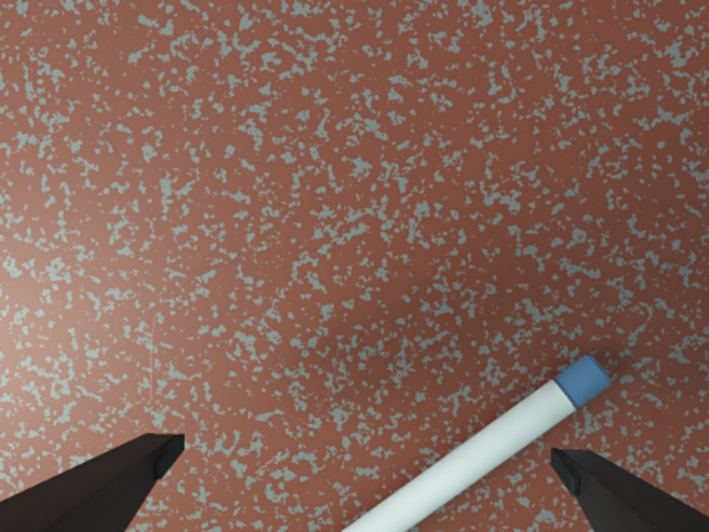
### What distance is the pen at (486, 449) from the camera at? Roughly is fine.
Roughly 17 cm

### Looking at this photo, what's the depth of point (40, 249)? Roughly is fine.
Roughly 18 cm

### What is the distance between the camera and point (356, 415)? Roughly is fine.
Roughly 18 cm

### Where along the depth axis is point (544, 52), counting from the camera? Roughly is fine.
Roughly 17 cm

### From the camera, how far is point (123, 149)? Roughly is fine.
Roughly 18 cm

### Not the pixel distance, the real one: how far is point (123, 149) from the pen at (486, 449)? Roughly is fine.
Roughly 13 cm

